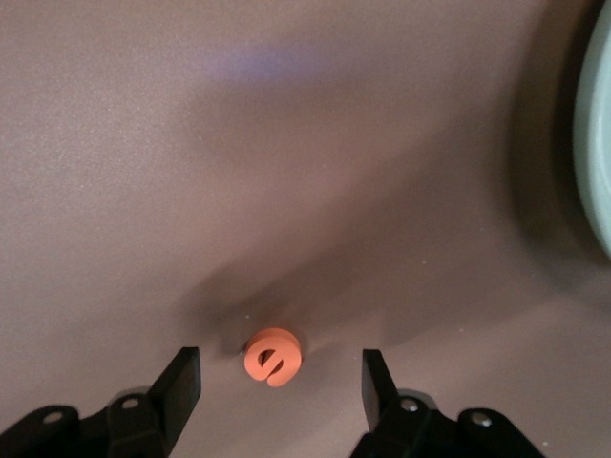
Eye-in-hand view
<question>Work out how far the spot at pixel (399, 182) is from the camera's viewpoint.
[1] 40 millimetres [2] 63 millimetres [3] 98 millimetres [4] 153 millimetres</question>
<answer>4</answer>
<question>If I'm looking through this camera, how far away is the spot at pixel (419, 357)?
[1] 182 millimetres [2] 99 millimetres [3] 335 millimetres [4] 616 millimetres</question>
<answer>1</answer>
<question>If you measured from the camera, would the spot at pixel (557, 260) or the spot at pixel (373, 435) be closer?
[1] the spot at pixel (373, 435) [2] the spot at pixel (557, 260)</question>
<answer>1</answer>
